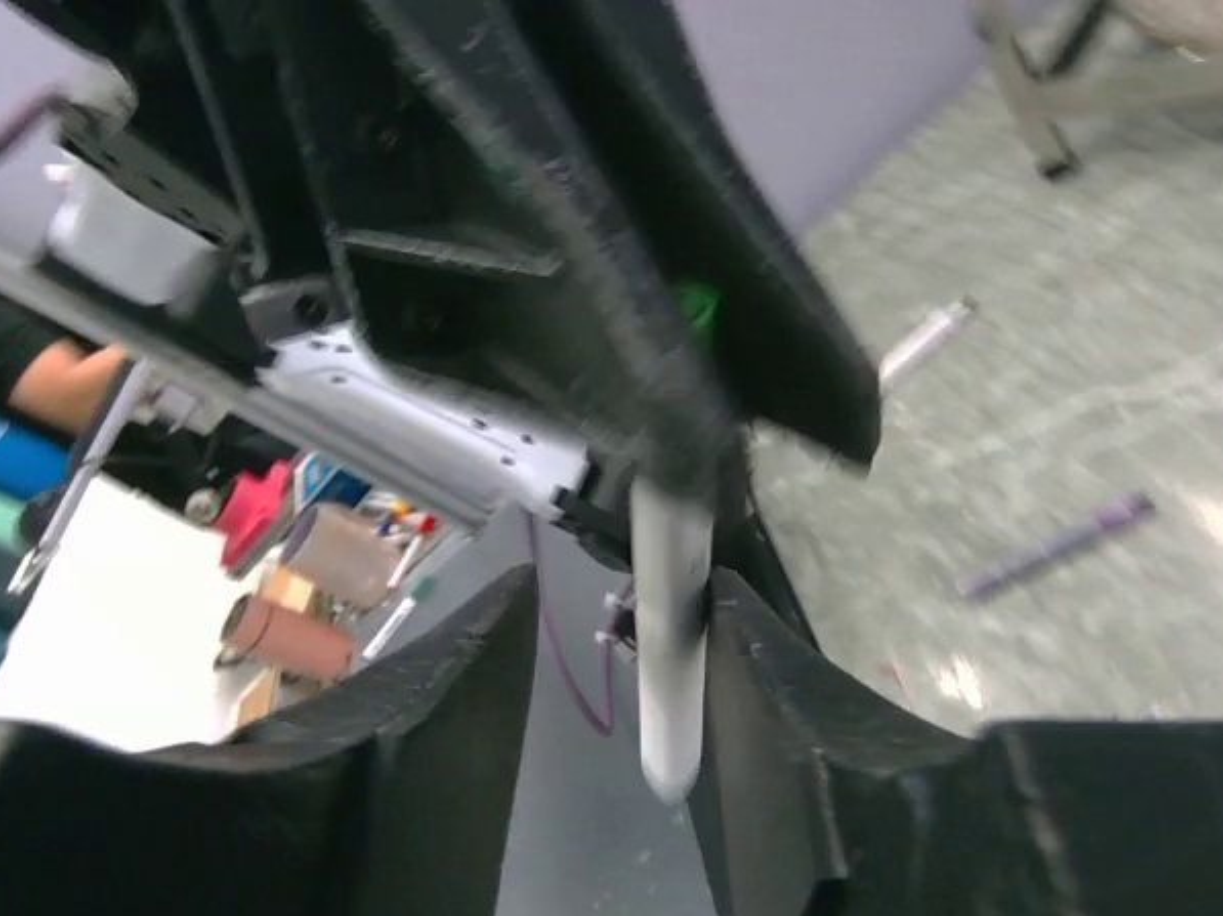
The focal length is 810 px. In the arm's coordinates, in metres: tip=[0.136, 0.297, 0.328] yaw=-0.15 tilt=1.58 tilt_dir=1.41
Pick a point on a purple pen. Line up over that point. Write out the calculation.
Purple pen: pixel (1125, 513)
Where the gripper would land: (1167, 910)
Error right in the picture ≈ 0.050 m, ignoring height (the point only appears left of the landing spot because of the viewpoint)
Error up in the picture ≈ 0.177 m
Picture right, in the arm's axes = (cos(yaw), sin(yaw)) = (cos(-0.15), sin(-0.15)) = (0.989, -0.149)
Picture up, in the arm's axes = (-sin(yaw), cos(yaw)) = (0.149, 0.989)
Move = error right × picture right + error up × picture up = 0.050 × (0.989, -0.149) + 0.177 × (0.149, 0.989) = (0.076, 0.168) m
Goal = tip + move = (0.136, 0.297) + (0.076, 0.168) = (0.212, 0.465) m
Distance to move = √(0.076² + 0.168²) = 0.184 m
Lined up before the move (within 0.02 m)? 0.184 ≥ 0.02, so no
